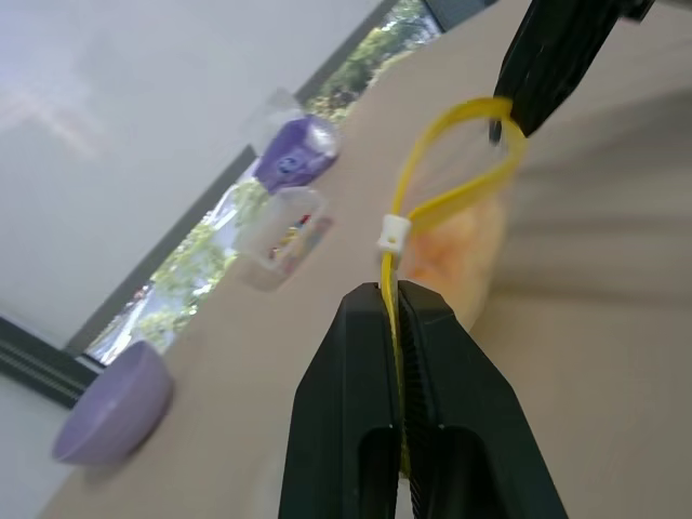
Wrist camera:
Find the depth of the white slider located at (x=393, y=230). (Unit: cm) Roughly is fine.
Maybe 10 cm.
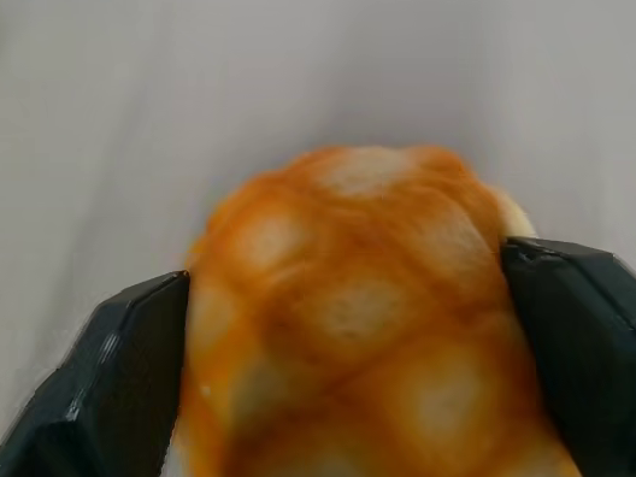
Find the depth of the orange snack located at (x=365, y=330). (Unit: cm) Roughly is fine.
Maybe 8 cm.
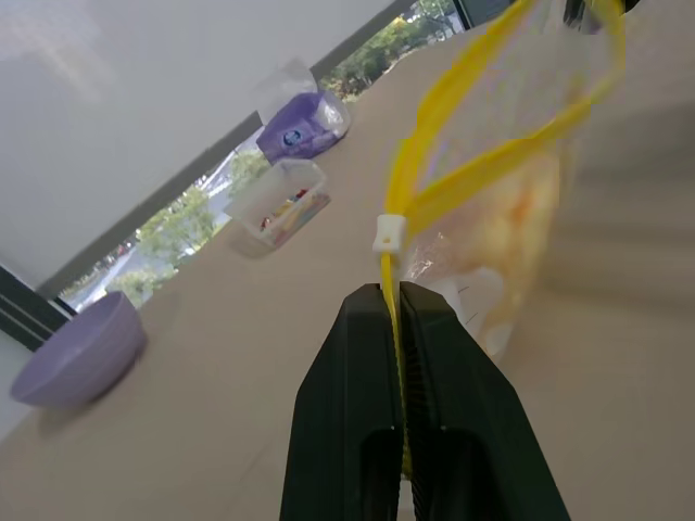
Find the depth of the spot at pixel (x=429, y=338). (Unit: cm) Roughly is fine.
Maybe 7 cm.
